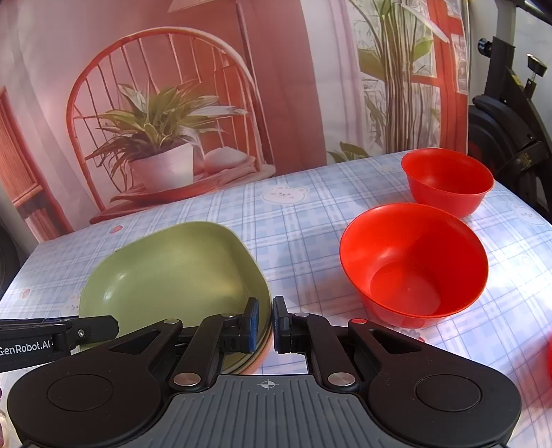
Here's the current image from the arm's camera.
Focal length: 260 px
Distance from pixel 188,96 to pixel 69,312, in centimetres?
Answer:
Roughly 41.3 centimetres.
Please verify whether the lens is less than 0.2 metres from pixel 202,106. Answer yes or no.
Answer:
no
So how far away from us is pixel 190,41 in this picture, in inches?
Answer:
Looks like 14.5 inches.
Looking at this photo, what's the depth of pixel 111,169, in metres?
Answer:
Somewhere near 0.487 metres.
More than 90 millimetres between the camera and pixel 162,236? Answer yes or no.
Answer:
yes
